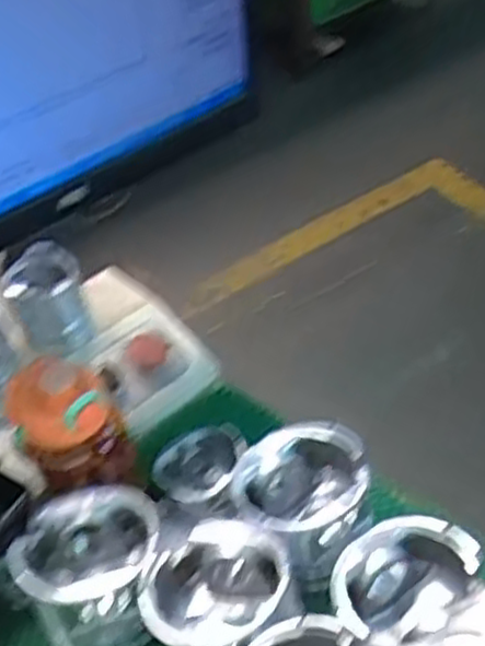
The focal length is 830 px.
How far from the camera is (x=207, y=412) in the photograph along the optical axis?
84.8cm

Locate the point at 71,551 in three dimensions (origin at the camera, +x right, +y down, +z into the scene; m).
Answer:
(-0.145, 0.194, 0.694)

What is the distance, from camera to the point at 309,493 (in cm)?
71.5

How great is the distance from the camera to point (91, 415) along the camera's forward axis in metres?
0.677

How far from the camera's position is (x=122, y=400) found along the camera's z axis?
0.877 m

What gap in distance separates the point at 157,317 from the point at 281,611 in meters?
0.398

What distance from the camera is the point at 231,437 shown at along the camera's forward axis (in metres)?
0.768

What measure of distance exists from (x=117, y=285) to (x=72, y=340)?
0.275ft

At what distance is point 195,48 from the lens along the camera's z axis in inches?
31.01

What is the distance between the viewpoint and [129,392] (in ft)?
2.890

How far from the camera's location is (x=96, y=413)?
0.677 meters

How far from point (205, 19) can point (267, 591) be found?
18.99 inches

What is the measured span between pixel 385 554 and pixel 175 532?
8.70 inches

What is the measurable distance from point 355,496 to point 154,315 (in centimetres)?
34.2

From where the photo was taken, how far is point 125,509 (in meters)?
0.684

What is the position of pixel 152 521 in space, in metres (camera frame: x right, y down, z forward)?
(-0.074, 0.163, 0.670)

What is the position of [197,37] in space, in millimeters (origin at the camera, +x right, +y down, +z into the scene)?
(-36, -238, 778)
